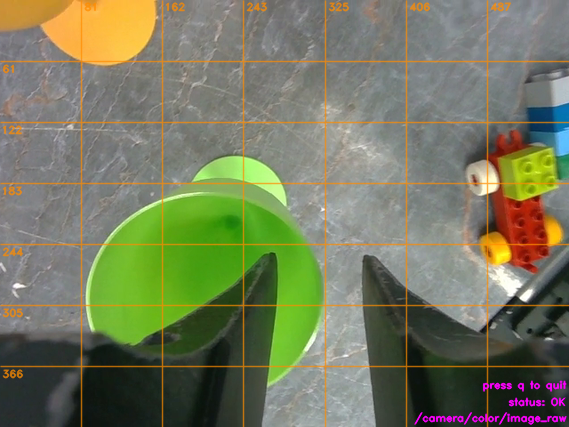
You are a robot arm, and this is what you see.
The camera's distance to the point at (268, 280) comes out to 12 cm.
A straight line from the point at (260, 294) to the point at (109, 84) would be 23 cm long.
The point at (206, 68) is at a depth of 28 cm.
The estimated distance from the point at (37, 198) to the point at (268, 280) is 24 cm.
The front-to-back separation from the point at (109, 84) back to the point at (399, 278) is 5 cm.
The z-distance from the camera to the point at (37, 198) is 29 cm.
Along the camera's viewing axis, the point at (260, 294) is 11 cm out.
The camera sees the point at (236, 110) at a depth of 28 cm.
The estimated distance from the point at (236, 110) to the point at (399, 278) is 19 cm.
